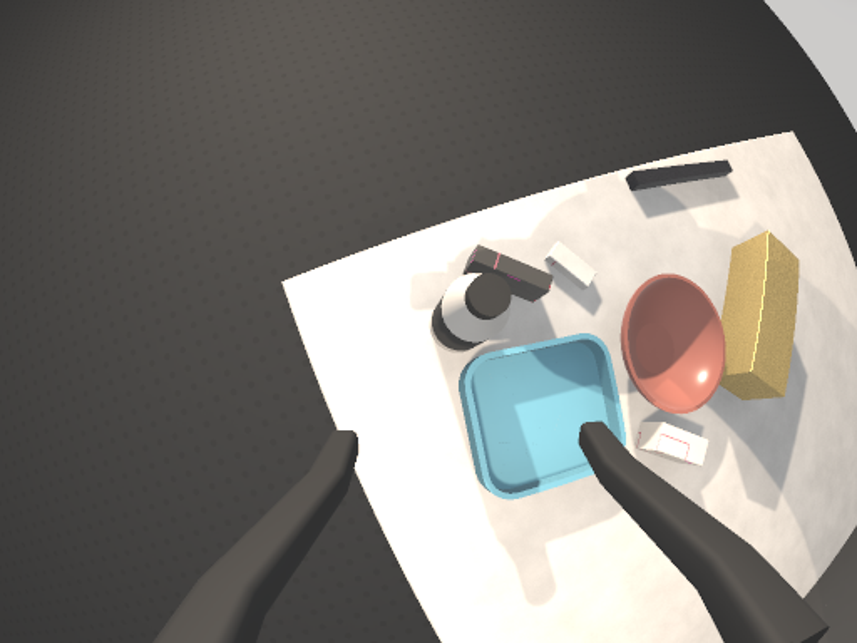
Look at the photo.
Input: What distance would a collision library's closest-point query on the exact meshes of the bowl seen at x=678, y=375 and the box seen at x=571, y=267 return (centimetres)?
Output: about 4cm
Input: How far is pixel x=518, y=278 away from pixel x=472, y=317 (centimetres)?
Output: about 9cm
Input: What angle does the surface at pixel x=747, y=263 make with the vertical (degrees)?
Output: about 0 deg
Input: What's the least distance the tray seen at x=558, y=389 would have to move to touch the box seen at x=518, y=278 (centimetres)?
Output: about 4cm
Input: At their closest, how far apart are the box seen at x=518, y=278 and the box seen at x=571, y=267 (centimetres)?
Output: about 3cm
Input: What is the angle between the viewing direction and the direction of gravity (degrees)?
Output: about 13 deg
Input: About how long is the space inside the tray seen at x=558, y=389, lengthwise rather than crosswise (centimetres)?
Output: about 14cm
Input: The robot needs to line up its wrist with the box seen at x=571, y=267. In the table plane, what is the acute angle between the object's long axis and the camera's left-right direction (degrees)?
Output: about 36 deg
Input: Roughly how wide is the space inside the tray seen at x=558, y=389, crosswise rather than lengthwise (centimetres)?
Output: about 12cm
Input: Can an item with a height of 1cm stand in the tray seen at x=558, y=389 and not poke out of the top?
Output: yes
